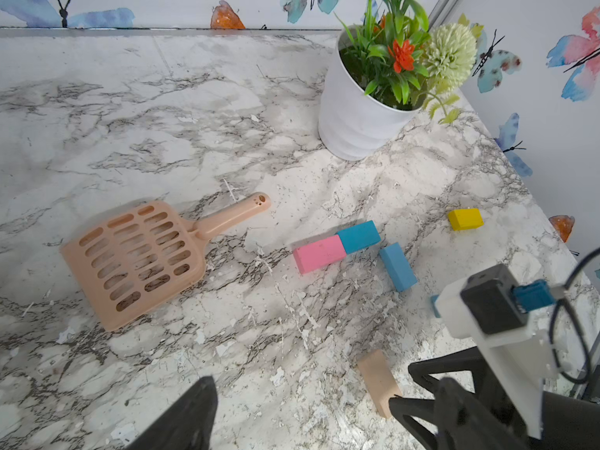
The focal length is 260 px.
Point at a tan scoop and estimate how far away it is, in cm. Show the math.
Pixel: (141, 259)
Opposite edges: (151, 200), (197, 281)
Span in pixels = sqrt((197 - 151)**2 + (281 - 200)**2) = 93 px
Actual span ~ 8.7 cm
Depth = focal length * actual span / span in pixels = 260 * 8.7 / 93 = 24.3 cm
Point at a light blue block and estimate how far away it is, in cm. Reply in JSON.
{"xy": [397, 267], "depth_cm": 35.0}
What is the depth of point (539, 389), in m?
0.168
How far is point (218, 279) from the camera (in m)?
0.278
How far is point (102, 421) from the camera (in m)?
0.209
